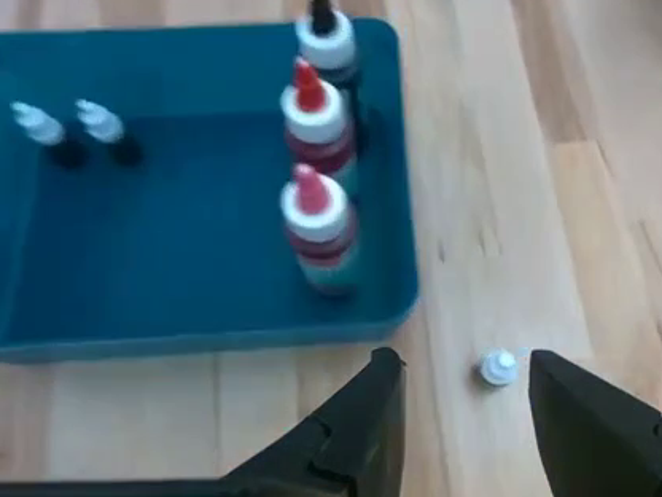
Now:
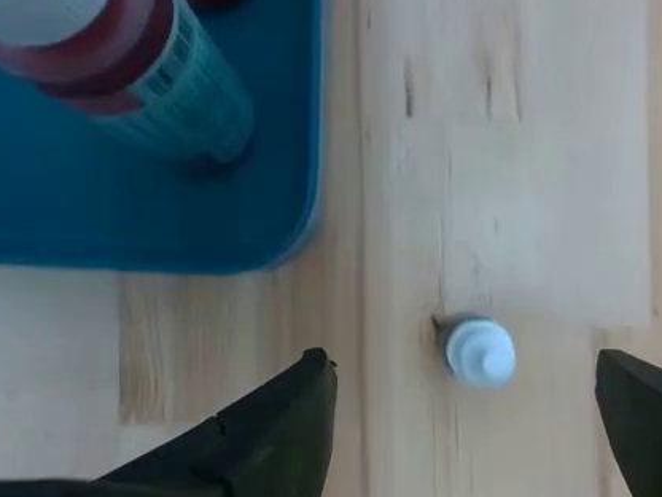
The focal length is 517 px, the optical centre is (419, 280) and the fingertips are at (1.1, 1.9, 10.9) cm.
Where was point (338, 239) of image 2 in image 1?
[414, 327]
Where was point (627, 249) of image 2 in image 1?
[571, 315]
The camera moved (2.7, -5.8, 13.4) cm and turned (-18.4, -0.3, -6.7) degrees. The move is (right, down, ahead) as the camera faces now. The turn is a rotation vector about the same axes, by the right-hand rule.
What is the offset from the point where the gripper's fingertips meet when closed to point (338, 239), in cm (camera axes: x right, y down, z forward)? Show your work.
Same point in image 1: (414, 327)
Lens distortion: small
Without the rotation = (414, 327) rotated by (18.4, 0.3, 6.7) degrees = (421, 158)
Disparity in x = 421 - 338 = 83 px
Pixels from centre = 421 - 419 = 2 px
Depth = (focal length * move right - pixels from centre * move ahead) / disparity = (517 * 2.7 - 2 * 13.4) / 83 = (1395.9 - 26.8) / 83 = 1369.1 / 83 = 16.5 cm
Right of the camera = (x - centre x) * depth / focal length = (338 - 419) * 16.5 / 517 = -2.6 cm
Down from the camera = (y - centre y) * depth / focal length = (239 - 280) * 16.5 / 517 = -1.3 cm
From the fingertips = (right, down, depth) - fingertips = (-2.6, -1.3, 16.5) - (1.1, 1.9, 10.9) = (-3.7, -3.2, 5.6) cm
Between the fingers? no
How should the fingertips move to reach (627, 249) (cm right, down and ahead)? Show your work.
Same point in image 1: (571, 315)
Lens distortion: small
Without the rotation = (571, 315) rotated by (18.4, 0.3, 6.7) degrees = (582, 165)
Disparity in y = 165 - 249 = -84 px
Pixels from centre = 165 - 280 = -115 px
Depth = (focal length * move down - pixels from centre * move ahead) / disparity = (517 * (-5.8) - (-115) * 13.4) / (-84) = (-2998.6 - (-1541)) / (-84) = -1457.6 / (-84) = 17.4 cm
Right of the camera = (x - centre x) * depth / focal length = (627 - 419) * 17.4 / 517 = 7.0 cm
Down from the camera = (y - centre y) * depth / focal length = (249 - 280) * 17.4 / 517 = -1.0 cm
From the fingertips = (right, down, depth) - fingertips = (7.0, -1.0, 17.4) - (1.1, 1.9, 10.9) = (5.9, -2.9, 6.5) cm
Between the fingers? no
